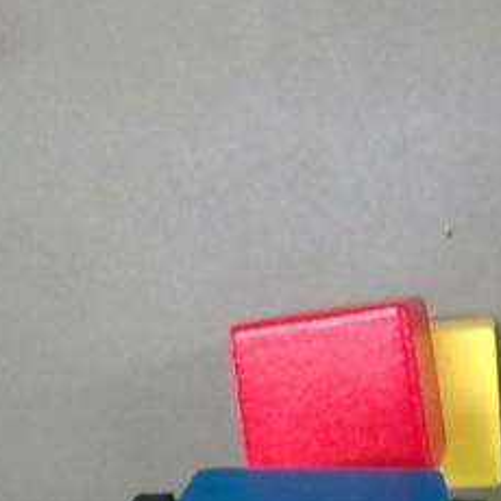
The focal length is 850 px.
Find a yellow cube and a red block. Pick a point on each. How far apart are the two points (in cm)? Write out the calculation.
Yellow cube: pixel (467, 349), depth ≈ 26.4 cm
Red block: pixel (336, 386), depth ≈ 22.0 cm
Difference in the image plane ≈ 3.9 cm
Depth difference = 26.4 − 22.0 = 4.4 cm
Straight-line distance = √(difference in the image plane² + depth difference²) = √(3.9² + 4.4²) = 5.9 cm
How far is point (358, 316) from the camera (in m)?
0.22
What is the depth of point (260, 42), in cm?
32.9
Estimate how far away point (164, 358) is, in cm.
33.1
